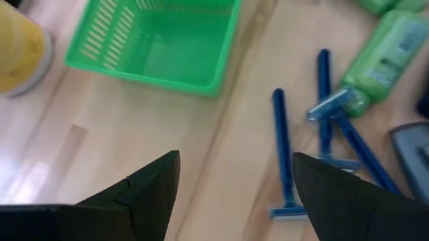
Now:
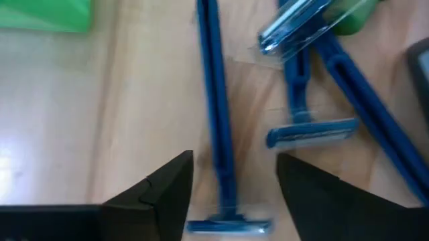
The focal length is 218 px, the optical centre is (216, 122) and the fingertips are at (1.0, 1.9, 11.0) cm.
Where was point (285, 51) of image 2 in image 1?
[320, 121]
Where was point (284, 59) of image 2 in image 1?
[320, 125]
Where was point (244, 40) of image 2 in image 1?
[297, 113]
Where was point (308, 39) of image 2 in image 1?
[333, 117]
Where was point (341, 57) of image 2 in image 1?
[350, 128]
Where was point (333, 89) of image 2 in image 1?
[346, 145]
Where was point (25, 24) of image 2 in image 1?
[181, 89]
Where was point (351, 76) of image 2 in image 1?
[355, 138]
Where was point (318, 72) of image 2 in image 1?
[339, 136]
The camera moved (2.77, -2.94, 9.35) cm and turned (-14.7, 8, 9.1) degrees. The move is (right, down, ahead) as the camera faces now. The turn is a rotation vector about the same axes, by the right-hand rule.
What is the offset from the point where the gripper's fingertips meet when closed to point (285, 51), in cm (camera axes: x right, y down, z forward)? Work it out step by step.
Same point in image 1: (320, 121)
Lens distortion: small
Without the rotation = (320, 121) rotated by (14.7, -8, -9.1) degrees = (282, 51)
Shift in x = 282 - 285 = -3 px, too small to triangulate
Depth ~ 9.6 cm
Right of the camera = (x - centre x) * depth / focal length = (285 - 216) * 9.6 / 218 = 3.0 cm
Down from the camera = (y - centre y) * depth / focal length = (51 - 122) * 9.6 / 218 = -3.1 cm
From the fingertips = (right, down, depth) - fingertips = (3.0, -3.1, 9.6) - (1.0, 1.9, 11.0) = (2.0, -5.0, -1.4) cm
If I closed now, would that point be between the fingertips? no
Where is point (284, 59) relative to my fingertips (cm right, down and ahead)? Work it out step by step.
Same point in image 1: (320, 125)
Lens distortion: small
Without the rotation = (320, 125) rotated by (14.7, -8, -9.1) degrees = (283, 55)
Shift in y = 55 - 59 = -4 px, too small to triangulate
Depth ~ 9.9 cm
Right of the camera = (x - centre x) * depth / focal length = (284 - 216) * 9.9 / 218 = 3.1 cm
Down from the camera = (y - centre y) * depth / focal length = (59 - 122) * 9.9 / 218 = -2.9 cm
From the fingertips = (right, down, depth) - fingertips = (3.1, -2.9, 9.9) - (1.0, 1.9, 11.0) = (2.1, -4.8, -1.1) cm
If I closed now, would that point be between the fingertips? no
